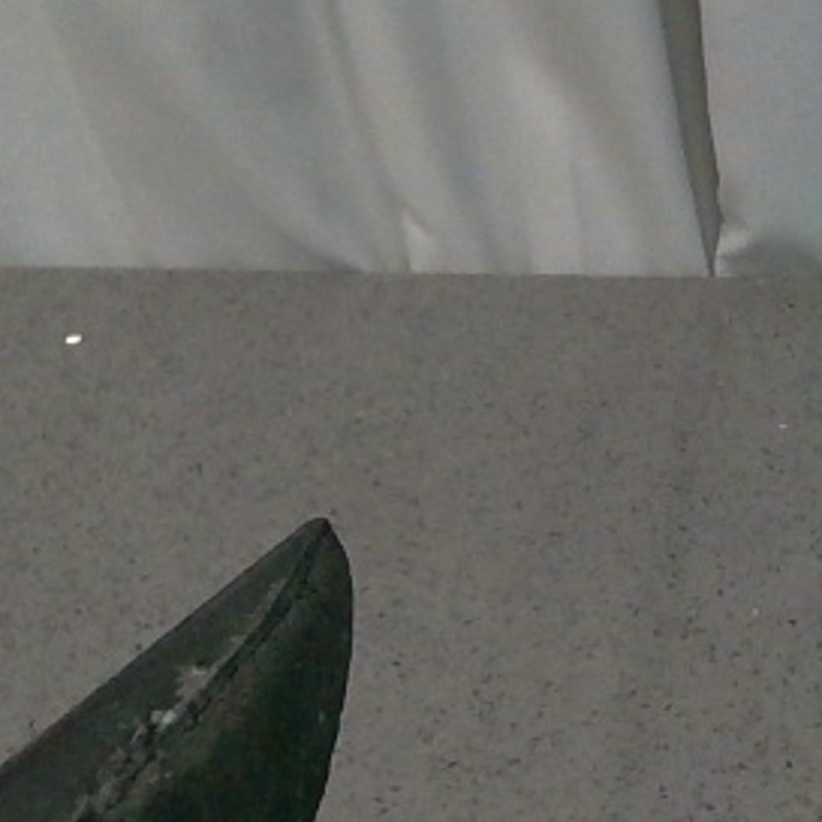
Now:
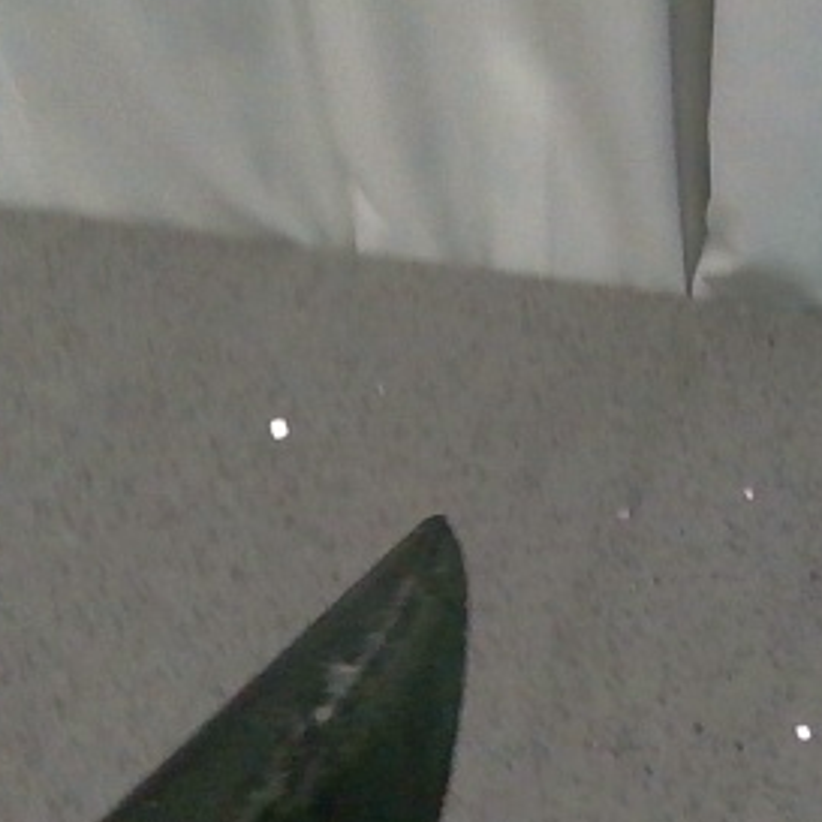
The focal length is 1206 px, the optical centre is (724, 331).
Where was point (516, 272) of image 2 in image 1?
[555, 275]
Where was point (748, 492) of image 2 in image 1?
[781, 425]
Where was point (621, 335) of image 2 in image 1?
[655, 314]
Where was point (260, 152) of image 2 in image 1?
[319, 191]
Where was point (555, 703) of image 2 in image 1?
[625, 602]
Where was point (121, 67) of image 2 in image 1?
[195, 127]
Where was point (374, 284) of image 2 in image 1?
[430, 296]
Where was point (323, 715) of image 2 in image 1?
on the gripper
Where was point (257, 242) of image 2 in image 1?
[323, 274]
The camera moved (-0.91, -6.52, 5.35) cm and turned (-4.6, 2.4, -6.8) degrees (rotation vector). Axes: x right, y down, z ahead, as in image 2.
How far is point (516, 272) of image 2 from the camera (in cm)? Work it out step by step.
Same point in image 1: (555, 275)
Lens distortion: small
Without the rotation = (555, 275) rotated by (4.6, -2.4, 6.8) degrees = (515, 154)
Disparity in y = 154 - 272 = -118 px
Pixels from centre = 154 - 331 = -177 px
Depth = (focal length * move down - pixels from centre * move ahead) / disparity = (1206 * (-6.52) - (-177) * 5.35) / (-118) = (-7863.12 - (-946.95)) / (-118) = -6916.17 / (-118) = 58.6 cm
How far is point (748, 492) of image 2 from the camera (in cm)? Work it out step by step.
Same point in image 1: (781, 425)
Lens distortion: small
Without the rotation = (781, 425) rotated by (4.6, -2.4, 6.8) degrees = (725, 331)
Disparity in y = 331 - 492 = -161 px
Pixels from centre = 331 - 331 = 0 px
Depth = (focal length * move down - pixels from centre * move ahead) / disparity = (1206 * (-6.52) - 0 * 5.35) / (-161) = (-7863.12 - 0) / (-161) = -7863.12 / (-161) = 48.8 cm
